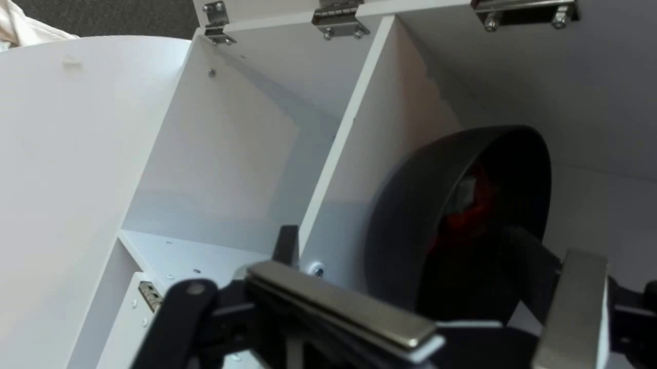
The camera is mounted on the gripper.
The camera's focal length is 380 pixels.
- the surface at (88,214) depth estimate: 455 millimeters
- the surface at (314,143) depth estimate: 574 millimeters
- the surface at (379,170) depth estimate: 250 millimeters
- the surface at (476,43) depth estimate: 227 millimeters
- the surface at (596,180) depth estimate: 379 millimeters
